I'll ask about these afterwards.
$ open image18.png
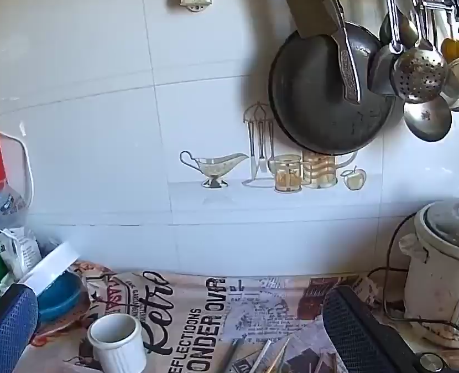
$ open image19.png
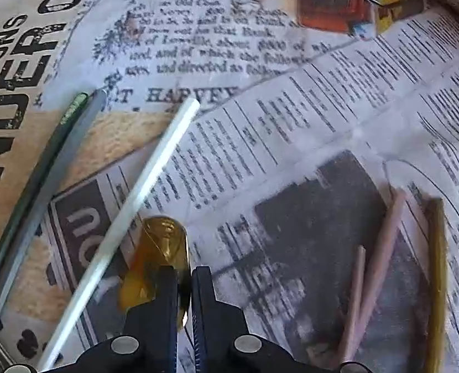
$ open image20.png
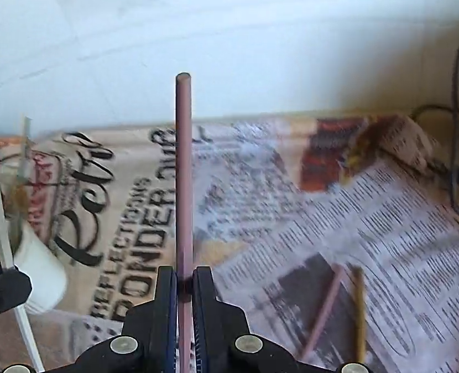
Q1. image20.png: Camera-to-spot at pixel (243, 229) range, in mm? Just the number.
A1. 384

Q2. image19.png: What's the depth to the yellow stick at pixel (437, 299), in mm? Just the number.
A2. 117

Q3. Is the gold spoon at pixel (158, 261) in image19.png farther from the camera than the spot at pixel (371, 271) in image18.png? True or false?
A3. false

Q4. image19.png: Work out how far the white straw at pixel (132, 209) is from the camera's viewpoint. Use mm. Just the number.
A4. 140

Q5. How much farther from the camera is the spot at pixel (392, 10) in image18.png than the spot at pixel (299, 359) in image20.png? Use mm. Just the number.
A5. 187

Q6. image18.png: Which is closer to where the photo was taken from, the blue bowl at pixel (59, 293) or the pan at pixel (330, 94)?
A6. pan

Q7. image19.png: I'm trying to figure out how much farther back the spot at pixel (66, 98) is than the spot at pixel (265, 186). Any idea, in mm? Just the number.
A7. 25

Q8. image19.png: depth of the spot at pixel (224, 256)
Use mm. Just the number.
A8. 134

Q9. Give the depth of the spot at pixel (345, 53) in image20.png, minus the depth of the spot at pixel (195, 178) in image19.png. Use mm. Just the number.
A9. 220

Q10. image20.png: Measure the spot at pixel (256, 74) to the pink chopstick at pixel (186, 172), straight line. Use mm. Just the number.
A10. 308

